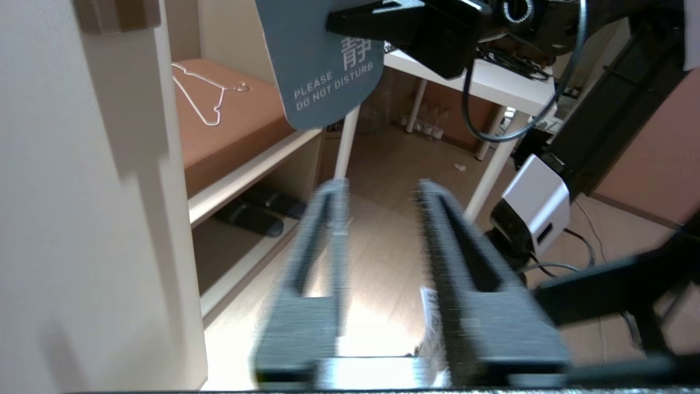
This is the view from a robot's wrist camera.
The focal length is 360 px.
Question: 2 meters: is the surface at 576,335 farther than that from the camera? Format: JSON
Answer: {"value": false}

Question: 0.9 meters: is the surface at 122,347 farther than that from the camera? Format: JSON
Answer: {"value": false}

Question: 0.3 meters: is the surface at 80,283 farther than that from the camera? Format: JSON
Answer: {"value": true}

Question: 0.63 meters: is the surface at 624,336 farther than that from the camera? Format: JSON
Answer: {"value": true}

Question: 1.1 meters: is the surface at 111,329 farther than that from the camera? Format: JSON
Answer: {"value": false}

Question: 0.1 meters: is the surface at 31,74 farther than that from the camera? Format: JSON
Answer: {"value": true}

